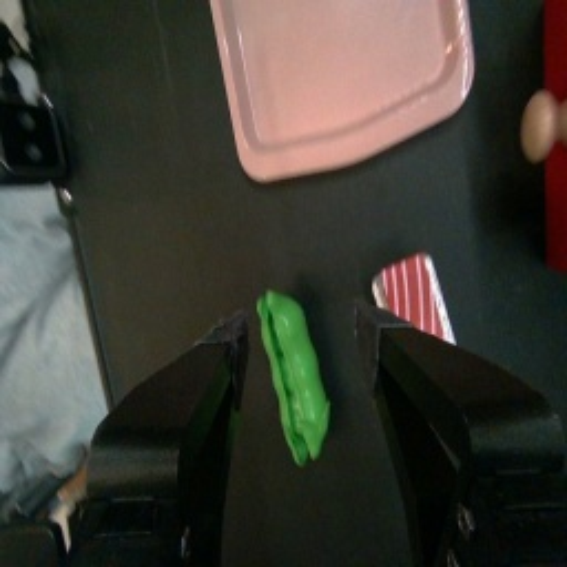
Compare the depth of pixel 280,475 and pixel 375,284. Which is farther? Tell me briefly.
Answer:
I think pixel 280,475.
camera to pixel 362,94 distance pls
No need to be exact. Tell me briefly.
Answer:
Depth: 21cm.
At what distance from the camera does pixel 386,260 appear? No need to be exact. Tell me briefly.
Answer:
Its depth is about 21cm.
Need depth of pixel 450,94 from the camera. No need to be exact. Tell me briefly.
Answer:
I'd estimate 19cm.
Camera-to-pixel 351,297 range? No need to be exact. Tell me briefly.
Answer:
Roughly 22cm.
